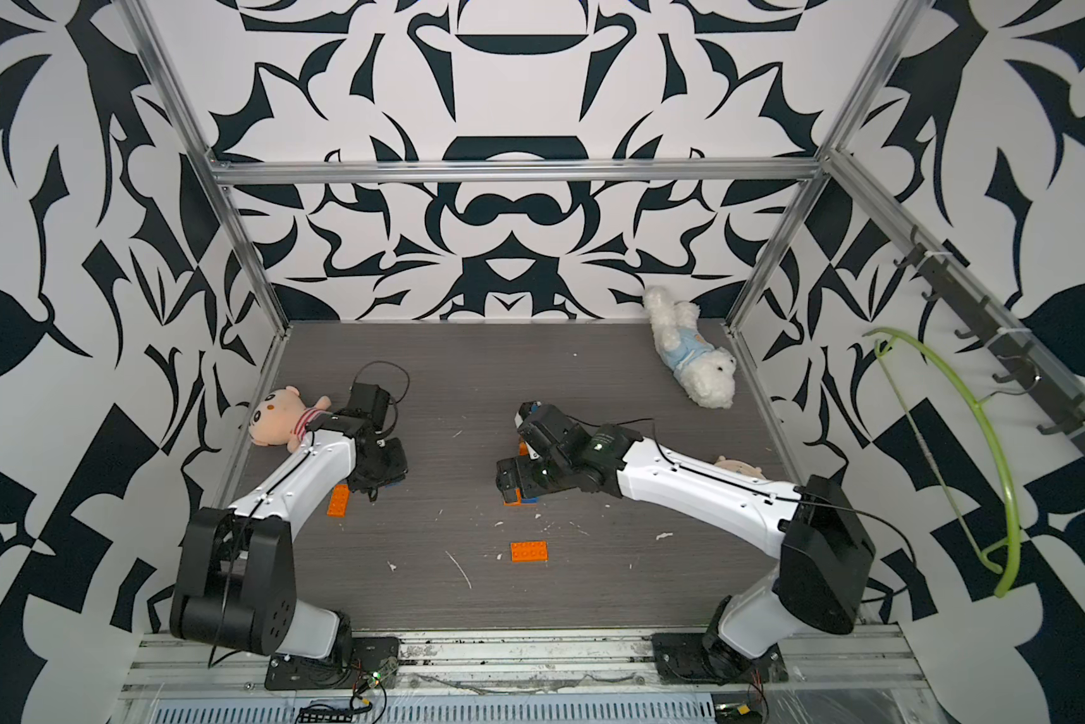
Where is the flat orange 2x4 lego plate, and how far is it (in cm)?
(521, 550), 86.0 cm
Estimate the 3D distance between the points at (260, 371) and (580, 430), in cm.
88.3
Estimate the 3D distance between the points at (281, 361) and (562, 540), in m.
0.791
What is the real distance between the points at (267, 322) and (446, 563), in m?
0.779
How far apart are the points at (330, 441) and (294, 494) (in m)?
0.103
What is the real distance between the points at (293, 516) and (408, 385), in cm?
32.4
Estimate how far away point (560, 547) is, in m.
0.875
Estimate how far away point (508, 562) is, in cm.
85.5
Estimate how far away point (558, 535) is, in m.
0.892
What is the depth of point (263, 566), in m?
0.471
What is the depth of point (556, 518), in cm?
90.9
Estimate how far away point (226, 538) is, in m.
0.467
